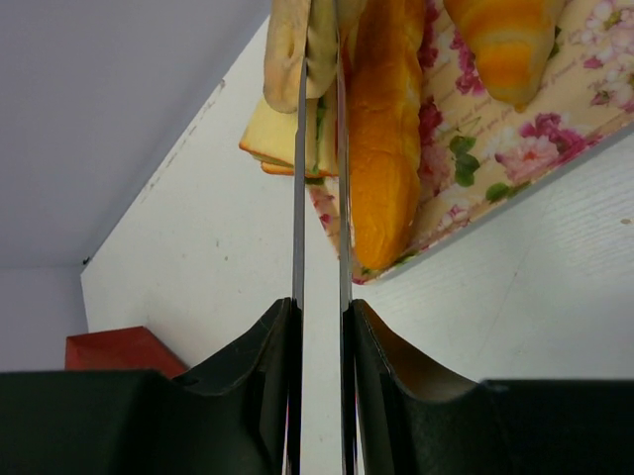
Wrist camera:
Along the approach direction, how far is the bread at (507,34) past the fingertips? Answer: About 15.2 centimeters.
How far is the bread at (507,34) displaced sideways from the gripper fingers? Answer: My estimate is 10.6 centimeters right.
